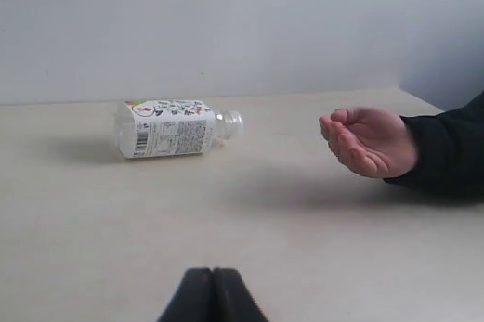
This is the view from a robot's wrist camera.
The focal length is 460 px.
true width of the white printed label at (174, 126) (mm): 69
